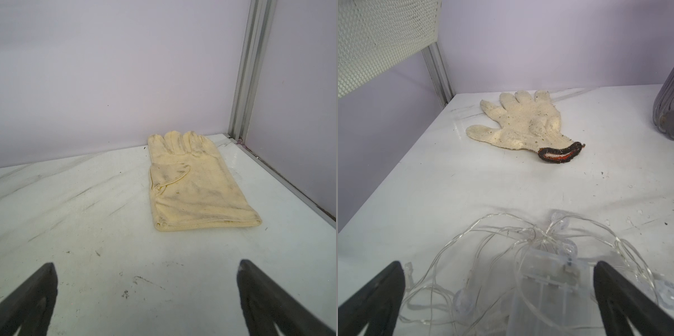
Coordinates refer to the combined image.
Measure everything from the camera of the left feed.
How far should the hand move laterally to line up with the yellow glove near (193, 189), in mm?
My estimate is 73 millimeters right.
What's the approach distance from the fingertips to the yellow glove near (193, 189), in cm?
Roughly 18.0 centimeters ahead of the tips.
